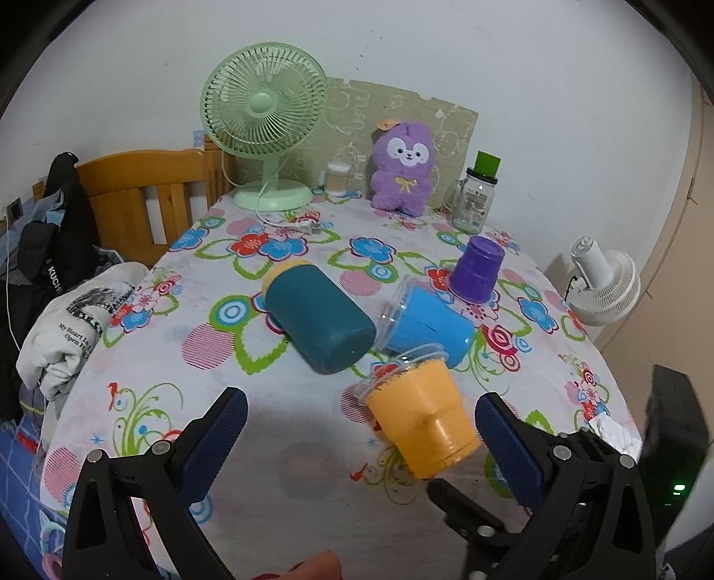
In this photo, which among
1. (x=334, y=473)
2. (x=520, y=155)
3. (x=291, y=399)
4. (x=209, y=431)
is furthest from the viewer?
(x=520, y=155)

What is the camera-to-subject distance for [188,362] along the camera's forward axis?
0.218 metres

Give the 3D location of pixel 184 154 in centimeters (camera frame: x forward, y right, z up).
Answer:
(48.3, -42.4, 37.9)

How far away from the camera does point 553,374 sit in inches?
11.00

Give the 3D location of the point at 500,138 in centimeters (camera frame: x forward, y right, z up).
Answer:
(53.3, 36.4, 44.4)

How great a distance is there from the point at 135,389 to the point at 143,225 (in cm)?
69.0

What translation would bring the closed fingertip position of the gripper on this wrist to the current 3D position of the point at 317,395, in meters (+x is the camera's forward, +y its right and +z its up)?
(0.092, -0.035, -0.037)

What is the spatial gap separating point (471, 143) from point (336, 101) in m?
0.343

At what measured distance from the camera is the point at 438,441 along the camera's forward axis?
154mm

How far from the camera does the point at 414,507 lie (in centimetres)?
16.0

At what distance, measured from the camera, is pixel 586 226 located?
2.241 feet

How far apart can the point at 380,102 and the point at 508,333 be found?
1.809 ft

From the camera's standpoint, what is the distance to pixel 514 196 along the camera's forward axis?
2.098 feet

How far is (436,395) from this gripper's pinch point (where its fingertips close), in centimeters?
6.5

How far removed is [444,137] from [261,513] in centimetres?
74.1

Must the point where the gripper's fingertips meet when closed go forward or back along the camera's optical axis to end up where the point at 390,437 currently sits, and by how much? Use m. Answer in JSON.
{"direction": "forward", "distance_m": 0.045}

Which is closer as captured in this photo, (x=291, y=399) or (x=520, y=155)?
(x=291, y=399)

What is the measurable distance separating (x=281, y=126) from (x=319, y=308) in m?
0.340

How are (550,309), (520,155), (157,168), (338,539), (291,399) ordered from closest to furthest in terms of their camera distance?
1. (338,539)
2. (291,399)
3. (550,309)
4. (157,168)
5. (520,155)

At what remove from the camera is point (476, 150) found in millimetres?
563

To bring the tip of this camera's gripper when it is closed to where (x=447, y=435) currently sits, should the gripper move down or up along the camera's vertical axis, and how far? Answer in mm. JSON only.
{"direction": "down", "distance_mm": 44}

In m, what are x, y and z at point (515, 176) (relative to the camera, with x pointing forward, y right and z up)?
(0.599, 0.428, 0.370)

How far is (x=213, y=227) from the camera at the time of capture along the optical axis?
1.355ft

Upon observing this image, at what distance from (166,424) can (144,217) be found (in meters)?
0.734

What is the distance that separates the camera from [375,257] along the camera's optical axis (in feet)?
1.333

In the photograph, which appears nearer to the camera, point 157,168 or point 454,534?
point 454,534

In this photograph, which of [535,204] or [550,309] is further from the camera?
[535,204]
